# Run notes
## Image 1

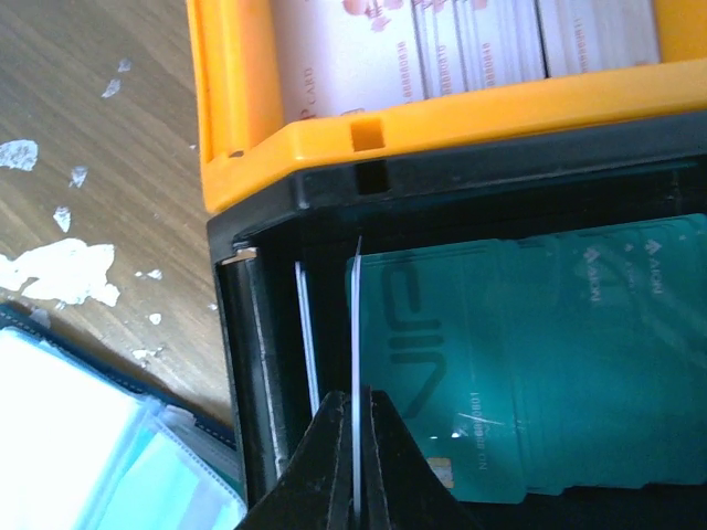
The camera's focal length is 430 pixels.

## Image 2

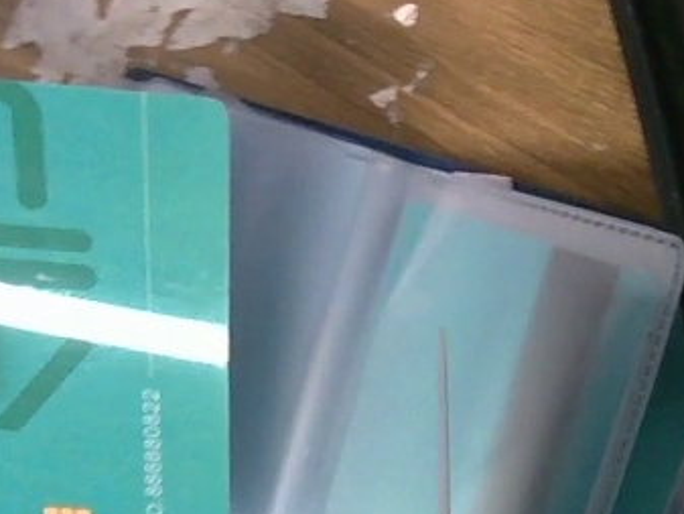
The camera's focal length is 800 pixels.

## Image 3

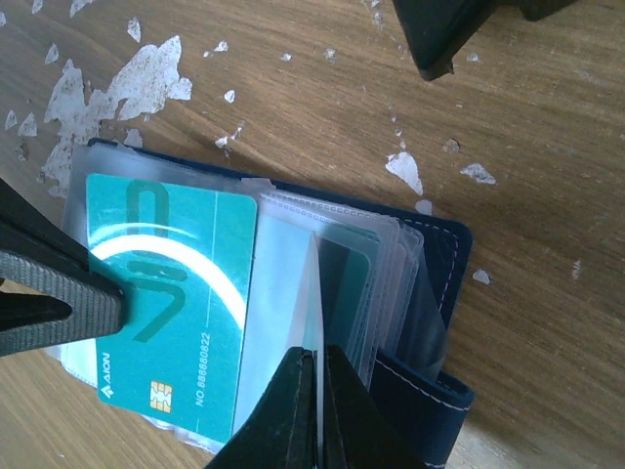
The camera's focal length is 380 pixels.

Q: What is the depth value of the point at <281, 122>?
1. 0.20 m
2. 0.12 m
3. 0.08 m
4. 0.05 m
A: 2.
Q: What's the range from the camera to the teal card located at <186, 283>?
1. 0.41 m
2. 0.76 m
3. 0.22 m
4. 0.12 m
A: 4.
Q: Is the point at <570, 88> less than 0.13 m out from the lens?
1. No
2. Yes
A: 2.
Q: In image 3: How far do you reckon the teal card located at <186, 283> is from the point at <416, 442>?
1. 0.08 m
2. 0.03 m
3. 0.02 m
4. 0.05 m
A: 1.
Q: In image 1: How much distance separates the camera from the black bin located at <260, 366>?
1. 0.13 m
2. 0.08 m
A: 1.
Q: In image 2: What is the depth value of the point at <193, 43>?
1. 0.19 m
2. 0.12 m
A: 1.
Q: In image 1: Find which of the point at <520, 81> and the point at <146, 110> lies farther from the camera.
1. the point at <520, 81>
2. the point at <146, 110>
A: 2.
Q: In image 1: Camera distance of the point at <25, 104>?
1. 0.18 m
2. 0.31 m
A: 1.
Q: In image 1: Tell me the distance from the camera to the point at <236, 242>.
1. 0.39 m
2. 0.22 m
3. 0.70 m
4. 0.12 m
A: 4.
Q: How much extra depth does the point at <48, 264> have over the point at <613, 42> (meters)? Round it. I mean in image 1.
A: 0.03 m
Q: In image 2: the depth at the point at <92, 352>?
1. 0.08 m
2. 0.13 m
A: 2.
